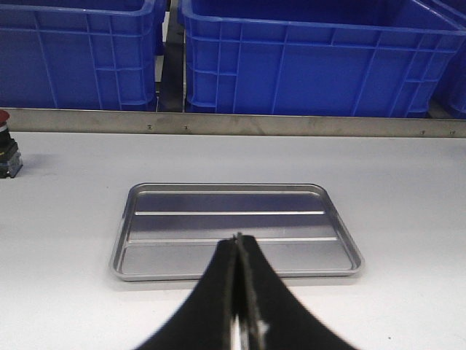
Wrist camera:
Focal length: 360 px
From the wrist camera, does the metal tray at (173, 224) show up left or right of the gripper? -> Left.
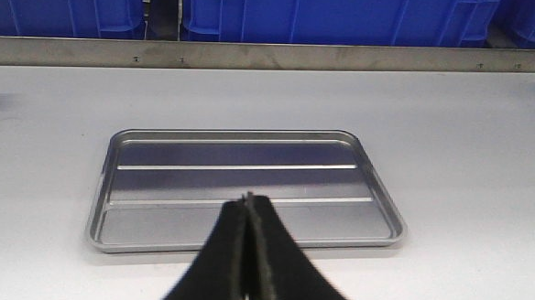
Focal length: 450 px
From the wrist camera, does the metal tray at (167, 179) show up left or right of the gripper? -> Left.
